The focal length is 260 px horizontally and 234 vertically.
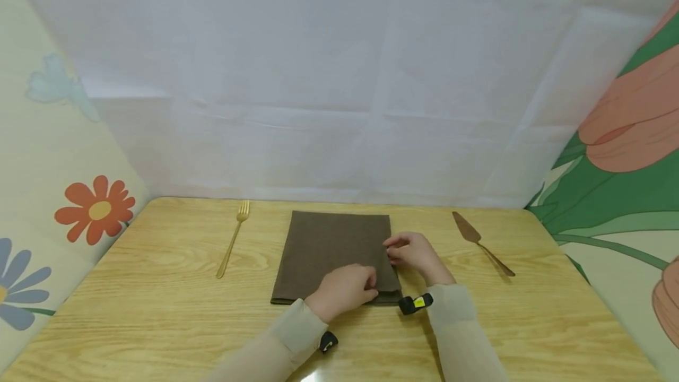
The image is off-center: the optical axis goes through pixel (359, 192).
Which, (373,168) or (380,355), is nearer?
(380,355)

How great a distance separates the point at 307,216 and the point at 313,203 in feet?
0.22

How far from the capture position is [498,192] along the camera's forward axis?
694mm

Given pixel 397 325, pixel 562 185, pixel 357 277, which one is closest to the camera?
pixel 357 277

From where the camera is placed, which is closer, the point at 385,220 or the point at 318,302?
the point at 318,302

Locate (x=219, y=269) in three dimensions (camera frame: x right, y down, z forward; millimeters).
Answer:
(-271, 166, 501)

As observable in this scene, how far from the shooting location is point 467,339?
38.0 centimetres

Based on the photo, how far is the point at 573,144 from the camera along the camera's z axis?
61.6 centimetres

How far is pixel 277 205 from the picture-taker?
0.65 meters

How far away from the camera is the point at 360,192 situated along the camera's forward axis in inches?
25.89

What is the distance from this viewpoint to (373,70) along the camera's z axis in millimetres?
461

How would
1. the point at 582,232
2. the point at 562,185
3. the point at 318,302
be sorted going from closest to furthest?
the point at 318,302, the point at 582,232, the point at 562,185

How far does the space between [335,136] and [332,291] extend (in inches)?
13.08

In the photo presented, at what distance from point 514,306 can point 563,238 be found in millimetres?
259

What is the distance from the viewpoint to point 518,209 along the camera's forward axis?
731mm

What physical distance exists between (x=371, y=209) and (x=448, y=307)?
320mm

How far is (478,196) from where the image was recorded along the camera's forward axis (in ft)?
2.29

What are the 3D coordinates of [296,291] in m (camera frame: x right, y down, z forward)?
(-0.115, 0.203, 0.476)

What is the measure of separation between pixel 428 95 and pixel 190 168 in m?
0.53

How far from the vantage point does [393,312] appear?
0.48 meters

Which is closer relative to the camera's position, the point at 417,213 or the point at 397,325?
the point at 397,325

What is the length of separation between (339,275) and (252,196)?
35.0cm

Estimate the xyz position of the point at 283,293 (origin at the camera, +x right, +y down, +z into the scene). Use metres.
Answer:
(-0.138, 0.203, 0.467)
